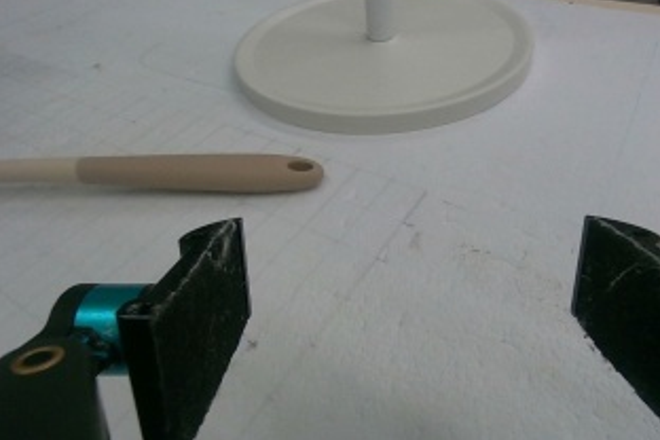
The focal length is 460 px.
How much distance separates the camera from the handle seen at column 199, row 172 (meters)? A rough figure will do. Roughly 0.23 m.
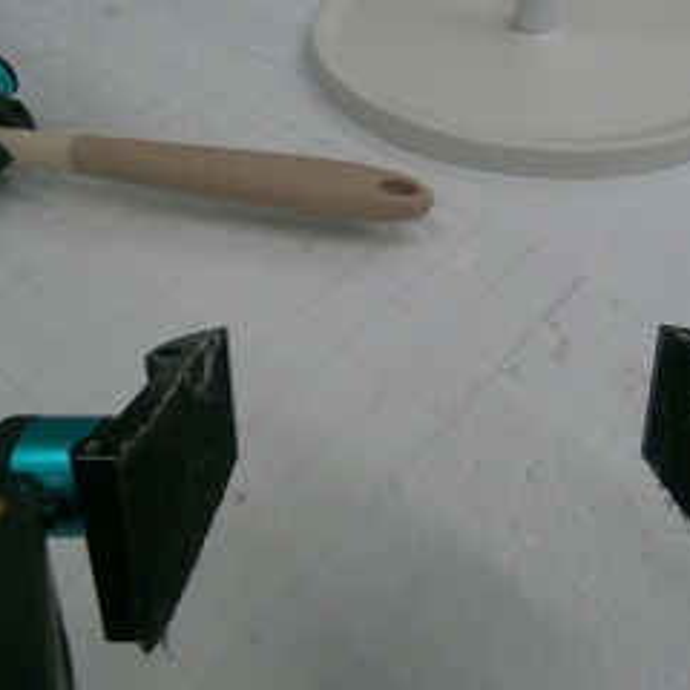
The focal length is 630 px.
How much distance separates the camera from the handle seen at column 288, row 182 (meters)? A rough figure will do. Roughly 0.21 m.
